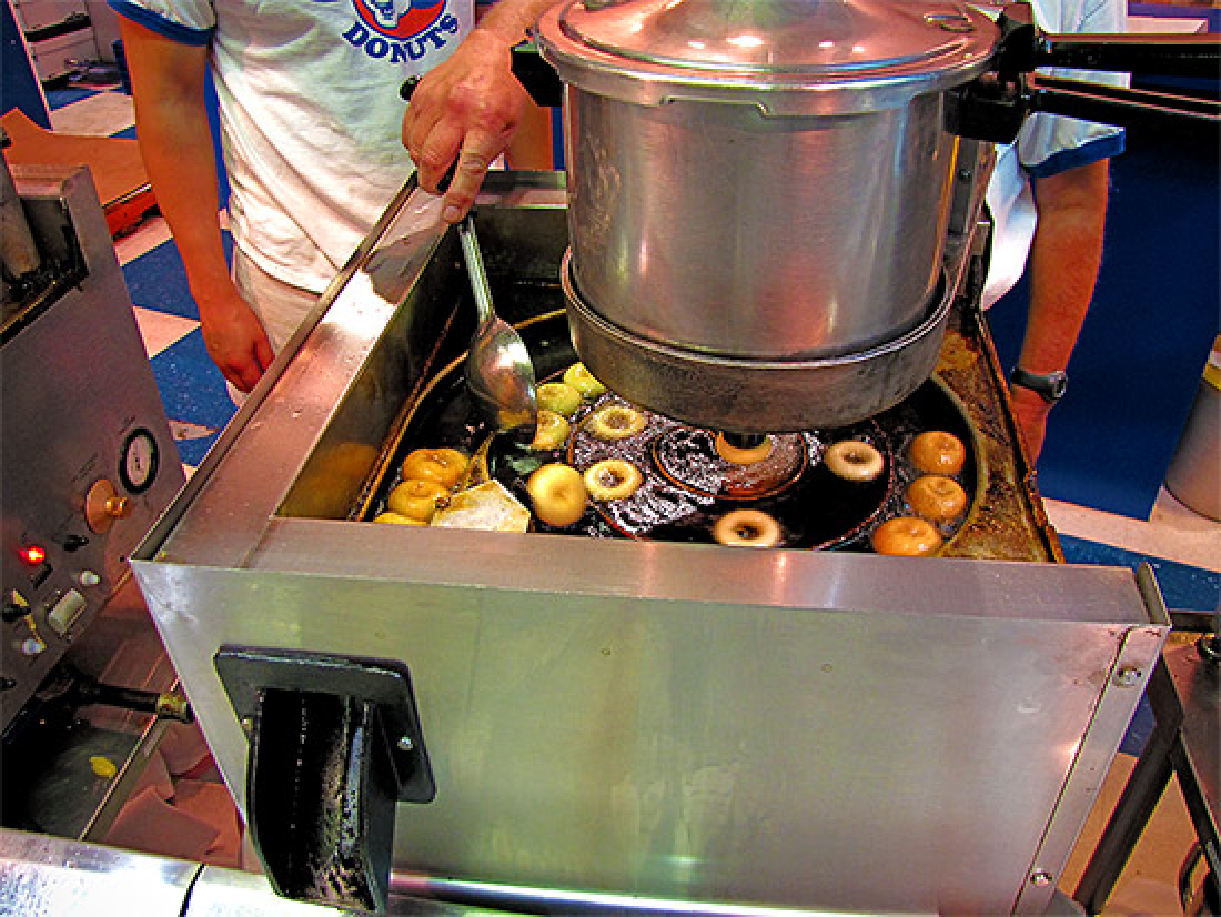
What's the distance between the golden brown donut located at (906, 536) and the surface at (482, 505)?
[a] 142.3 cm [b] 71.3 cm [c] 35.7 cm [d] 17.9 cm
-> [c] 35.7 cm
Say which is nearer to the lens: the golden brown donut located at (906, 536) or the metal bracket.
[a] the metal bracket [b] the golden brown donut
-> [a] the metal bracket
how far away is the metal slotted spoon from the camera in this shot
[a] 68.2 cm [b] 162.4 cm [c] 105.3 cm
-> [c] 105.3 cm
